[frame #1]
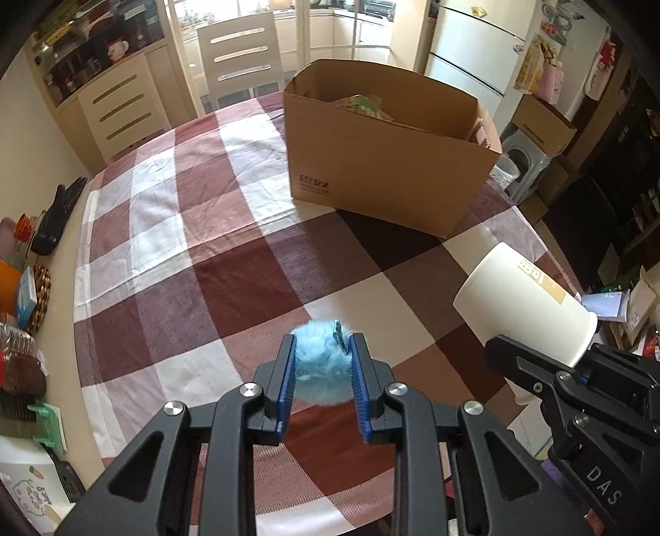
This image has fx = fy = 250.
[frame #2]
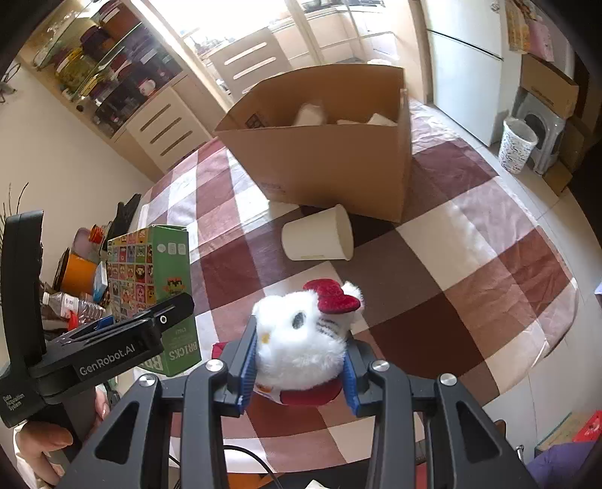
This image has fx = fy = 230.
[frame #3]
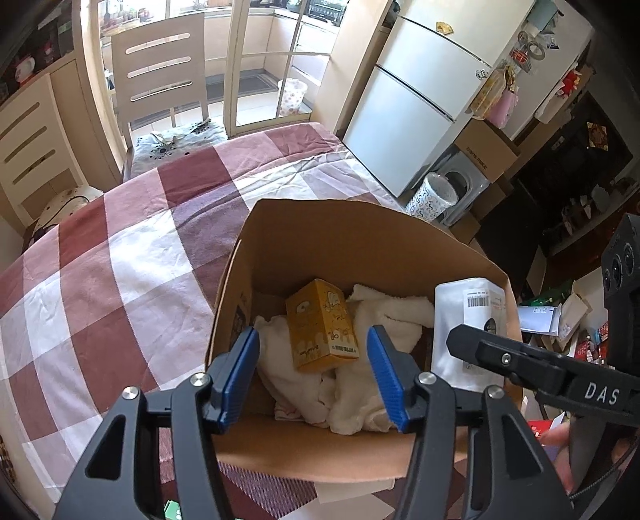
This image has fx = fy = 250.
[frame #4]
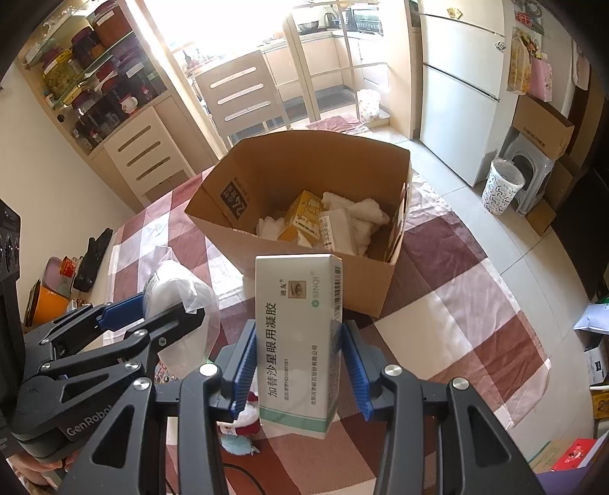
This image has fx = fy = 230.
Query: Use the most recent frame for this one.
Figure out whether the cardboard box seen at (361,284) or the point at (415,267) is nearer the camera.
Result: The point at (415,267) and the cardboard box seen at (361,284) differ in depth, and the closer of them is the cardboard box seen at (361,284).
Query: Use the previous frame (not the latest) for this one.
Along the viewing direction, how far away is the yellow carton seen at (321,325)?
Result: Looking through the camera, the yellow carton seen at (321,325) is about 22.3 cm away.
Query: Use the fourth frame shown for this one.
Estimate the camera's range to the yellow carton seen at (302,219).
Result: The image puts the yellow carton seen at (302,219) at a depth of 32.4 cm.
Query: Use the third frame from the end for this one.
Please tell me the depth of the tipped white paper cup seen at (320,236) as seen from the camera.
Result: The image puts the tipped white paper cup seen at (320,236) at a depth of 26.7 cm.
